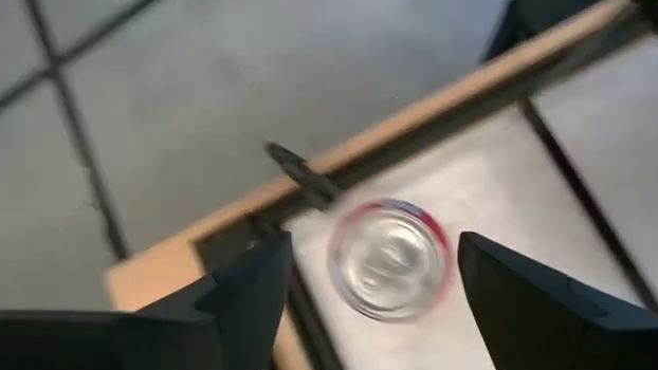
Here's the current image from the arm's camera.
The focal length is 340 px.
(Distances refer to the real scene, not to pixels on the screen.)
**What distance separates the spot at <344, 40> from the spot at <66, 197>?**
1.21 metres

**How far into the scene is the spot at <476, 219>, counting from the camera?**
0.26 metres

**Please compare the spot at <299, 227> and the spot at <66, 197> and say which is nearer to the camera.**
the spot at <299, 227>

